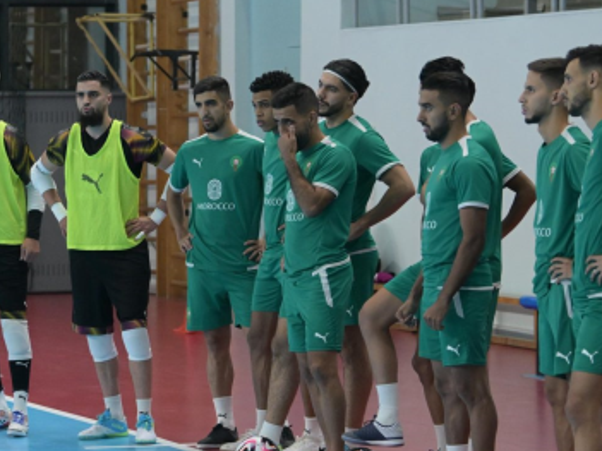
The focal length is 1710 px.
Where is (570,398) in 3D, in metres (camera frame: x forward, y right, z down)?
(6.58, 1.02, 0.66)

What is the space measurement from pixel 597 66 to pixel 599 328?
3.30 feet

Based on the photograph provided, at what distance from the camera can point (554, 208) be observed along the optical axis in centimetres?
691

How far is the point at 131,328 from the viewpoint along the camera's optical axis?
970cm

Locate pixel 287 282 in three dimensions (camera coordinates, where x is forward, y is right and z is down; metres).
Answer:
(8.15, -0.07, 0.27)

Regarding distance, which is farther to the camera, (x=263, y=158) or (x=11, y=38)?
(x=11, y=38)

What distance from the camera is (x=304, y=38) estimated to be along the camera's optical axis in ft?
56.8

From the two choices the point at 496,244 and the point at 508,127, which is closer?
the point at 496,244

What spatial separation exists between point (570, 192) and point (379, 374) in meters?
1.90

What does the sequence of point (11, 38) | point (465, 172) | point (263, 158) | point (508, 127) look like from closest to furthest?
point (465, 172) < point (263, 158) < point (508, 127) < point (11, 38)

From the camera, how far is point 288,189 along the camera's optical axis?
27.7 feet

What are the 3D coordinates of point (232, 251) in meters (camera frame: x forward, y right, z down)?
(9.32, -0.37, 0.14)

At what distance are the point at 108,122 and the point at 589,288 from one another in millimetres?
3980

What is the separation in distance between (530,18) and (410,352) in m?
2.96

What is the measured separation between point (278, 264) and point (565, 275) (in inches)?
89.7

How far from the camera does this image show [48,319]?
17.4 m

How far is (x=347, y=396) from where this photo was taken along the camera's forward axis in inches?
346

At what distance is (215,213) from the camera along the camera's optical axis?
933cm

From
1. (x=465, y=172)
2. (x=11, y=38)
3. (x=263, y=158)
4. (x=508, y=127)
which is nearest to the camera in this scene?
(x=465, y=172)

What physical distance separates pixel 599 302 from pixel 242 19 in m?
12.4

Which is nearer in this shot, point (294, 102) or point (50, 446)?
point (294, 102)

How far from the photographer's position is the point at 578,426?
6574mm

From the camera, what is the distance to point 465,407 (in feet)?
24.4
